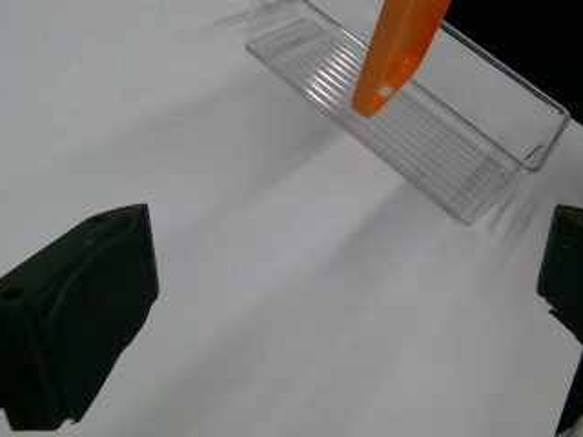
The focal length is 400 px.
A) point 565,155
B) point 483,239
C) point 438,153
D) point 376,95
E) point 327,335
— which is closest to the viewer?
point 376,95

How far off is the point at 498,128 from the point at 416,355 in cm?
25.5

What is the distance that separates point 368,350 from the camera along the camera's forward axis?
0.767 ft

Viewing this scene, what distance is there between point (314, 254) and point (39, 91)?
0.716ft

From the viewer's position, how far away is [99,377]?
0.073m

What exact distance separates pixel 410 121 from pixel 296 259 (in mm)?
185

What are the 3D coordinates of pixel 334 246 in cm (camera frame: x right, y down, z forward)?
(3.0, 1.9, 26.8)

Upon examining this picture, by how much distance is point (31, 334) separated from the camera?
0.059 meters

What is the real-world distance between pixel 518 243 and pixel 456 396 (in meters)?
0.144

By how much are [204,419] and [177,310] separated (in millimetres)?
58

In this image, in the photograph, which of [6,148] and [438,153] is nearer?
[6,148]

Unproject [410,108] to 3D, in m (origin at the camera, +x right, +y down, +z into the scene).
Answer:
(0.112, -0.104, 0.364)

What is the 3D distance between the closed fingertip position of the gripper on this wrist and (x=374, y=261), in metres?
0.165

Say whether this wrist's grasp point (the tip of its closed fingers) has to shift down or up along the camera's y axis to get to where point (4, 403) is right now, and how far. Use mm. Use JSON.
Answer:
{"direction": "down", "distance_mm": 25}

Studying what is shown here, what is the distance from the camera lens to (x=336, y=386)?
219mm

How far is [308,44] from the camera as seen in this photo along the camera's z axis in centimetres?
38.2

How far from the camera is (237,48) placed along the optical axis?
356 mm

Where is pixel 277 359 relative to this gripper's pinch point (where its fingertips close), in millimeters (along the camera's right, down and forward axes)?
(-26, 76, 110)

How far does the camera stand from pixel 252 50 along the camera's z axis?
1.173 ft

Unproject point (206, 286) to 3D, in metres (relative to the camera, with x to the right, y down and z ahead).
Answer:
(-0.049, 0.040, 0.234)

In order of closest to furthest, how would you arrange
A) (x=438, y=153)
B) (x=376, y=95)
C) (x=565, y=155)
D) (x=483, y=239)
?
(x=376, y=95) < (x=483, y=239) < (x=438, y=153) < (x=565, y=155)

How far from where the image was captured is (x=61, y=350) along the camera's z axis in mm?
63

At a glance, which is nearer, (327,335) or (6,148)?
(327,335)

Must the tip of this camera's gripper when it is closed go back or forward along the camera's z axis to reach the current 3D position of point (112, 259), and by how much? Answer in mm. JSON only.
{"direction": "back", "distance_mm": 33}

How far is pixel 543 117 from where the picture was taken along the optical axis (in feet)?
1.056

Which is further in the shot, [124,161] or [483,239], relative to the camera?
[483,239]

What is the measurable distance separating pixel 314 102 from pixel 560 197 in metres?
0.245
